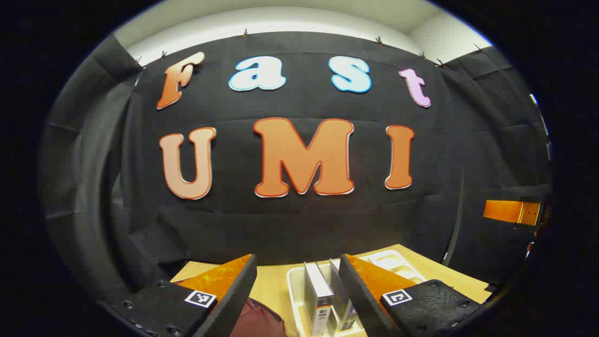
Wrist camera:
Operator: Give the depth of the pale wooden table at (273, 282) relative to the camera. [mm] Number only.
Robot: 571
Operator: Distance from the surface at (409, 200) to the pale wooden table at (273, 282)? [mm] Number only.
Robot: 773
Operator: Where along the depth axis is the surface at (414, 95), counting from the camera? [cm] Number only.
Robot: 69.1
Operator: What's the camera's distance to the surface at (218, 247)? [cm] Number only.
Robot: 63.4
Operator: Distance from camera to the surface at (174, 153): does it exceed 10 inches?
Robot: Yes
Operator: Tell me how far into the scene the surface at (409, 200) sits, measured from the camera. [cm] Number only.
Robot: 73.1
